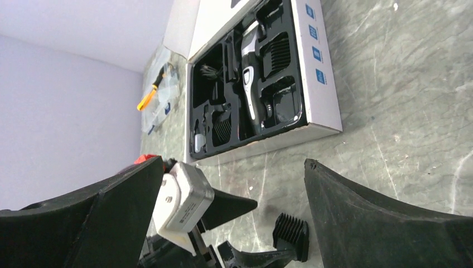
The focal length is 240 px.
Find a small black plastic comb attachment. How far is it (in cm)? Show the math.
Position in the image: (291, 227)
Edges: (274, 230), (308, 243)
Size in the image = sqrt((308 - 274)^2 + (243 - 230)^2) = 36 px
Physical size: about 4.8 cm
Depth = focal length * physical size / size in the image = 240 * 4.8 / 36 = 32.0 cm
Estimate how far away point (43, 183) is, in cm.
70.5
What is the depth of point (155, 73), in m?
0.84
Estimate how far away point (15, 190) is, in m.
0.66
